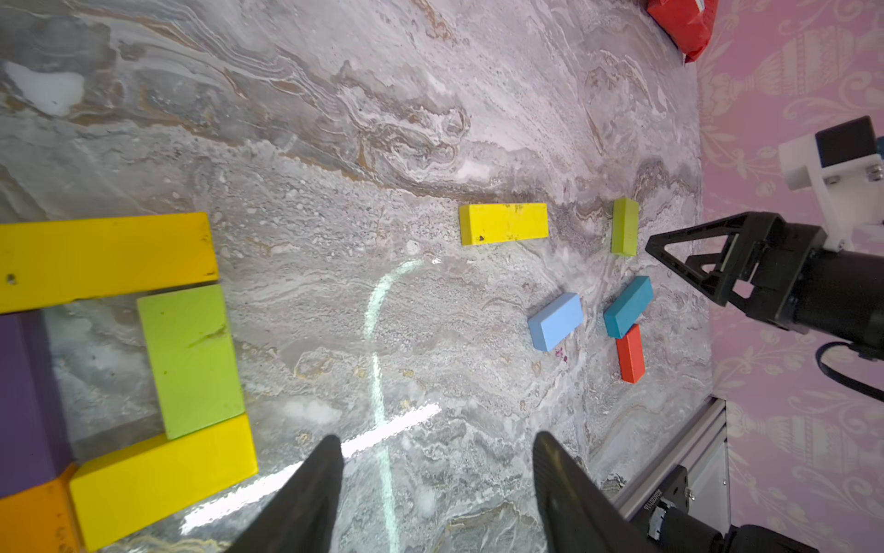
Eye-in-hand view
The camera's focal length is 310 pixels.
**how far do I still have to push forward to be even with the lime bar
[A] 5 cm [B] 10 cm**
A

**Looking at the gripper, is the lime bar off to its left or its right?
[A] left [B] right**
A

